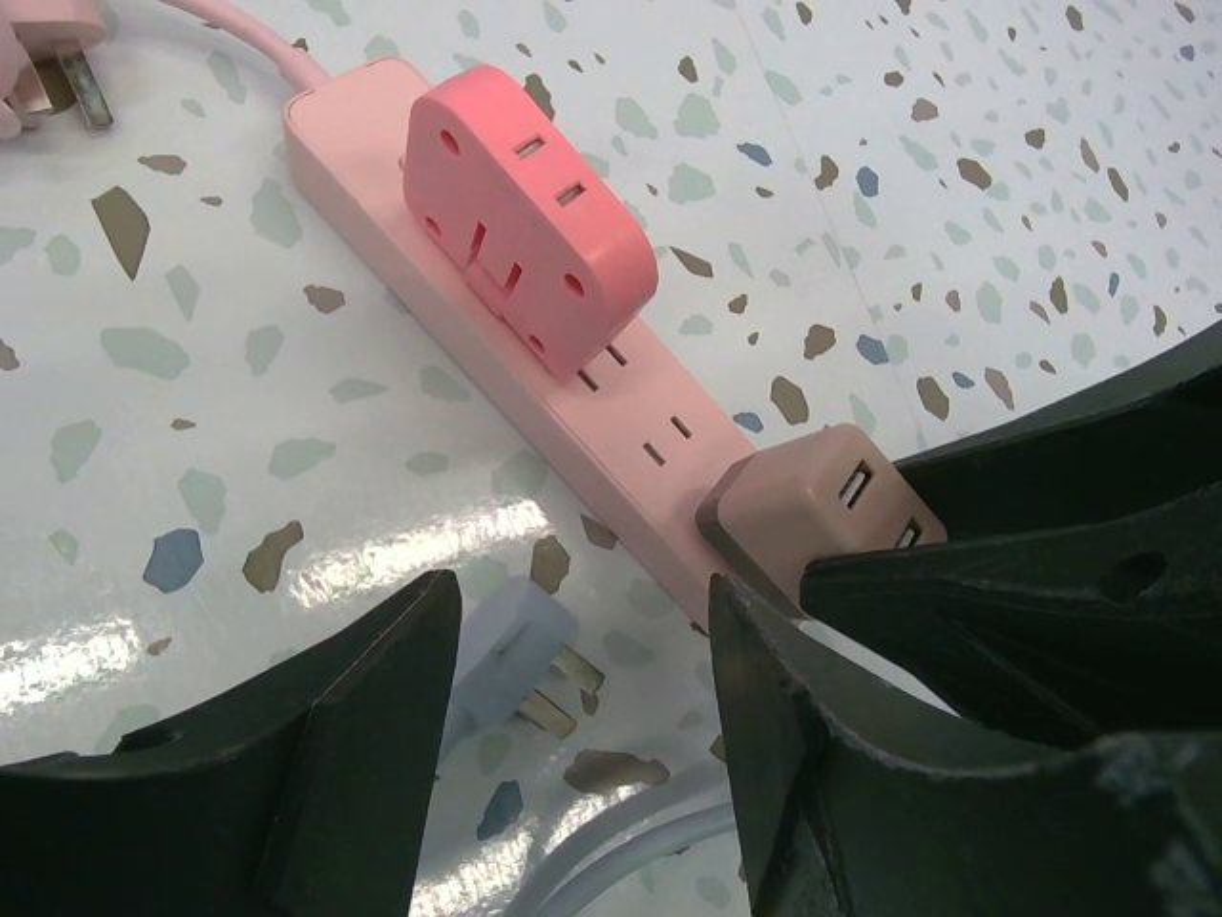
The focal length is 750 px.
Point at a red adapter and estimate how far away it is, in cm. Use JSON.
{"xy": [548, 249], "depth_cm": 15.7}
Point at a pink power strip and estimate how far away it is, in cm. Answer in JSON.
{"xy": [631, 430], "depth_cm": 20.8}
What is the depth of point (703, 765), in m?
0.219
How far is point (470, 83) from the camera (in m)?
0.147
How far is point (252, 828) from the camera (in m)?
0.065
